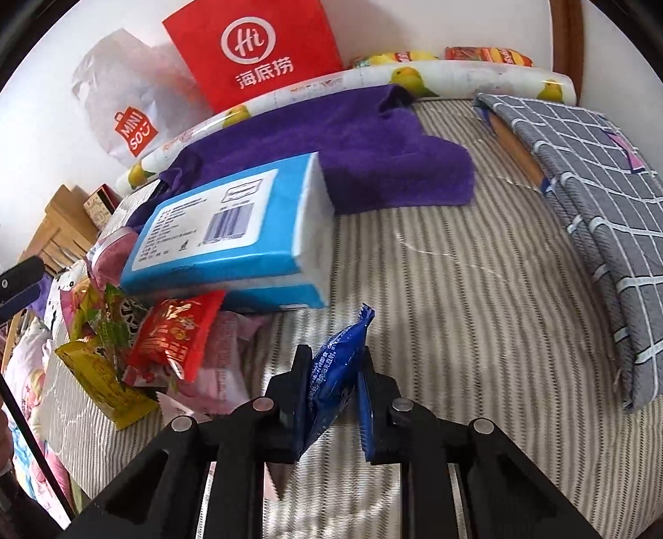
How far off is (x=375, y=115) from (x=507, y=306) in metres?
0.257

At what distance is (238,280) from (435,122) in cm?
28.7

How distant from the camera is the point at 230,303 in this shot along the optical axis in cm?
16.1

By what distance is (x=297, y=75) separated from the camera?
32.9 centimetres

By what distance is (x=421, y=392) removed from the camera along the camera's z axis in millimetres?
119

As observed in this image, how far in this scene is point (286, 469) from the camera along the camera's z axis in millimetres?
111

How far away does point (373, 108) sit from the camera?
282 millimetres

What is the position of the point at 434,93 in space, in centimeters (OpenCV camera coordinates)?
(14.2, -24.8, 29.5)

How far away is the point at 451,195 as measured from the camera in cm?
18.2

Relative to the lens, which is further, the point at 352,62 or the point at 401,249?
the point at 352,62

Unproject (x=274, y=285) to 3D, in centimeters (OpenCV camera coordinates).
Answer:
(-3.1, 0.8, 14.1)

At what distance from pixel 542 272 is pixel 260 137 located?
36.4 centimetres

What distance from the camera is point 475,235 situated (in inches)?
6.49

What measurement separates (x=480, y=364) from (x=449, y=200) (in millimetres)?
122

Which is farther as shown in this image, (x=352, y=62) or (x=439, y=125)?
(x=352, y=62)

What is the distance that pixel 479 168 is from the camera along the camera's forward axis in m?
0.205

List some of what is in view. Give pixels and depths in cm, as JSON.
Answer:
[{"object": "red packet", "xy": [176, 337], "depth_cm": 11.8}, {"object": "small blue packet", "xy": [334, 372], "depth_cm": 9.1}]

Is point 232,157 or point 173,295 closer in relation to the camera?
point 173,295
